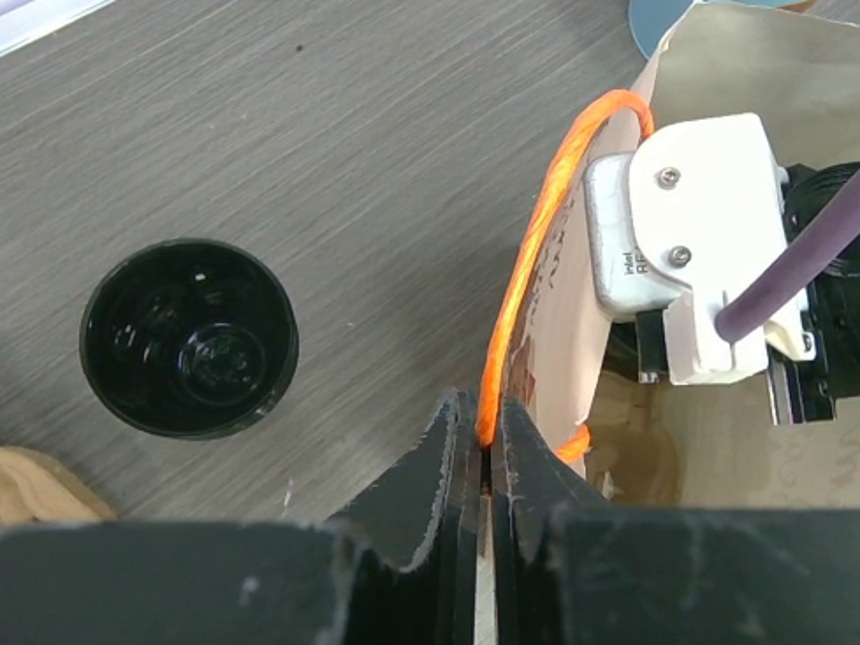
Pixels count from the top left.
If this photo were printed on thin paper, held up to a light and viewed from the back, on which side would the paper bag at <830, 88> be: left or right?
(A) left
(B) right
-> A
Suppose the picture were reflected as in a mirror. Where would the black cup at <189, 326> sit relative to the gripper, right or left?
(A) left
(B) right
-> B
